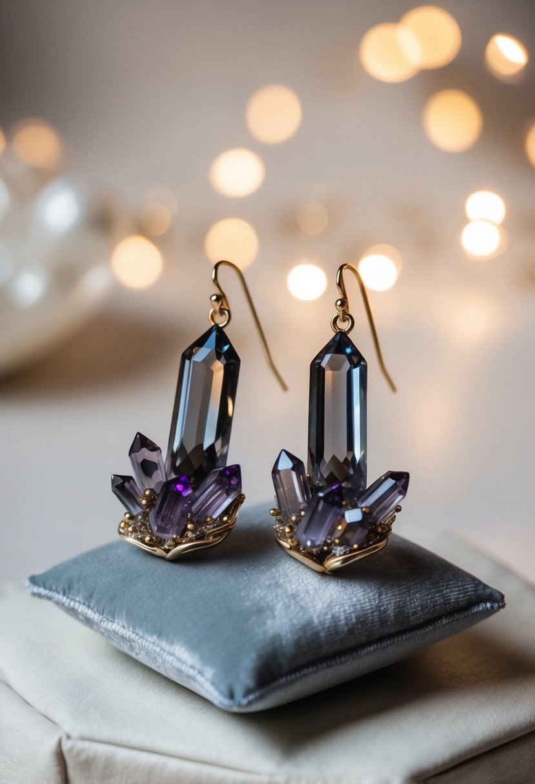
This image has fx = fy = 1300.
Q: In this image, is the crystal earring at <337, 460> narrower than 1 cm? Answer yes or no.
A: no
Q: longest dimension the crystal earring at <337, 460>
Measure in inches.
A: 2.0 in or so.
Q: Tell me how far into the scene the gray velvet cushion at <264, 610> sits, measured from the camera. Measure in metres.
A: Maybe 0.204 m.
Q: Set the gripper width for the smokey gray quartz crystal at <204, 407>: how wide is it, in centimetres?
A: 1.0 cm, roughly.
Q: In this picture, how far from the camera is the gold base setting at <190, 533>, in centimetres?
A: About 21.9 cm from the camera.
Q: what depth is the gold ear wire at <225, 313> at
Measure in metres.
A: Close to 0.232 m.
